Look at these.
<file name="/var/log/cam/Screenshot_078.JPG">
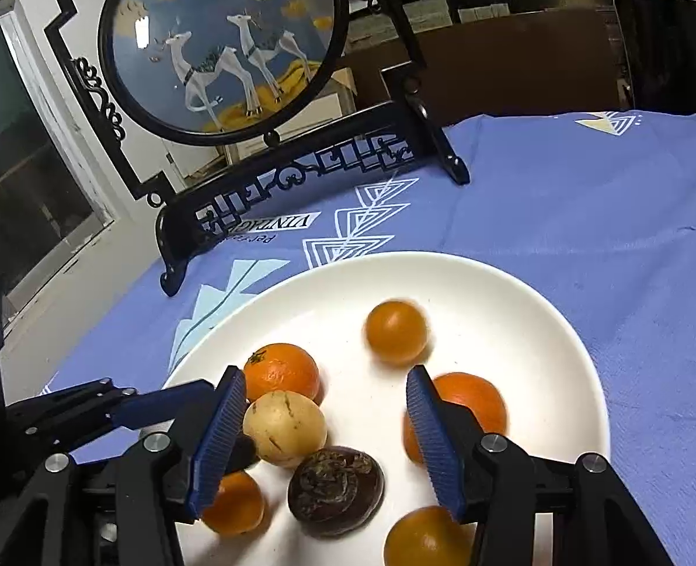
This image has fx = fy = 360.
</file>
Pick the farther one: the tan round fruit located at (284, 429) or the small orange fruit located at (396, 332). The small orange fruit
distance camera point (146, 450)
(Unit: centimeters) 6.8 cm
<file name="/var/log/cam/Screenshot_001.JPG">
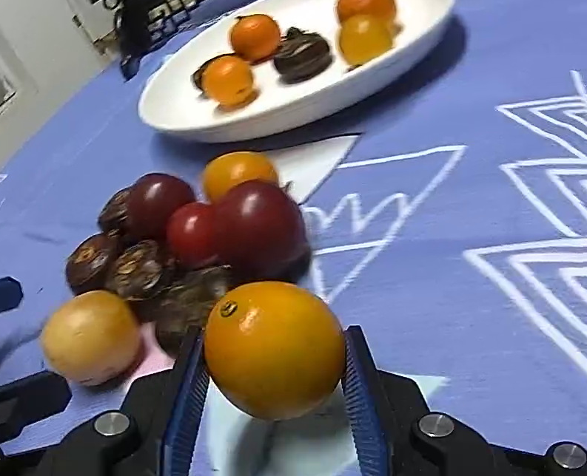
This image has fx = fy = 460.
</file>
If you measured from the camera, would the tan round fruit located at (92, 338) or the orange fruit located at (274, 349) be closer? The orange fruit
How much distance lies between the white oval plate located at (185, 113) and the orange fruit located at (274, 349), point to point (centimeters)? 28.4 cm
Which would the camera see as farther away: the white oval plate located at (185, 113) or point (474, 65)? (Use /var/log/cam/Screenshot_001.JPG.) The white oval plate located at (185, 113)
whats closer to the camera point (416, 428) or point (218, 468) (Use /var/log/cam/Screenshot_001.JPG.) Point (416, 428)
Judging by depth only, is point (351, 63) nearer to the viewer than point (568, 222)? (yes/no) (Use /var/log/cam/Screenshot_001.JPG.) No
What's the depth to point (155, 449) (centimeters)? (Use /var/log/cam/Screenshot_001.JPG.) 7.3 cm
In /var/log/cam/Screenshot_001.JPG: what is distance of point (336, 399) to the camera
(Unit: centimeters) 13.9 cm
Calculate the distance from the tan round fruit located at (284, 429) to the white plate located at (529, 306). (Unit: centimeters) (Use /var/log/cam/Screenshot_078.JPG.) 13.7 cm
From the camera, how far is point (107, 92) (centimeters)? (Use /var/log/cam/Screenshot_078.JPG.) 34.5 cm
